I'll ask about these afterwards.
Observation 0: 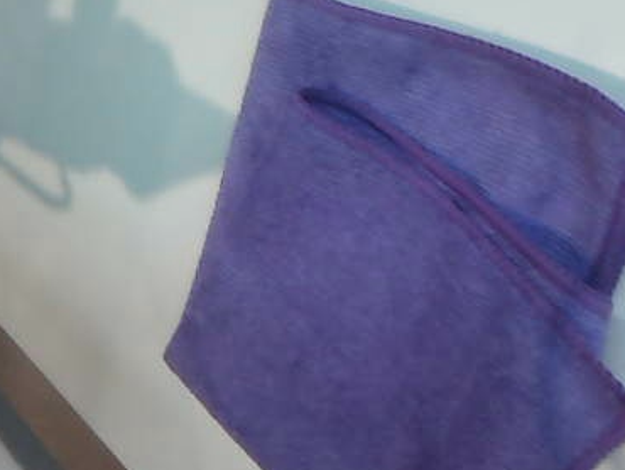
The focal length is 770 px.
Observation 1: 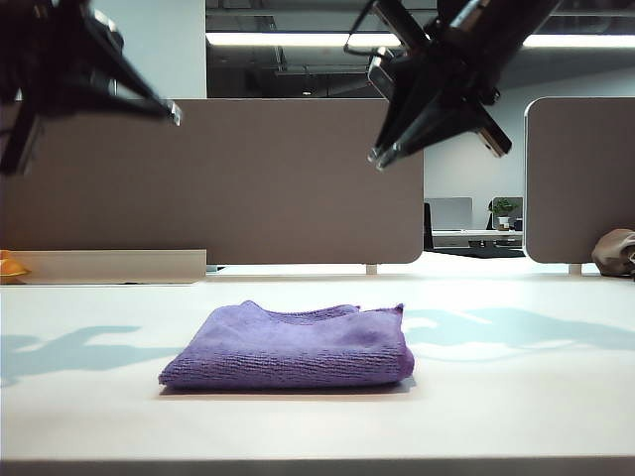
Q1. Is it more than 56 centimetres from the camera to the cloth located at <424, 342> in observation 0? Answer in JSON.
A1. {"result": false}

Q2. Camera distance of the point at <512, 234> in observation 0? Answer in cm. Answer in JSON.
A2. {"result_cm": 21.6}

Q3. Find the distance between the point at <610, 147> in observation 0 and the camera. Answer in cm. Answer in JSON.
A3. {"result_cm": 19.8}

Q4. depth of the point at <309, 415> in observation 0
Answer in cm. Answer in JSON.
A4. {"result_cm": 26.6}

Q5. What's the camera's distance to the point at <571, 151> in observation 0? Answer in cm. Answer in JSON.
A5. {"result_cm": 20.7}

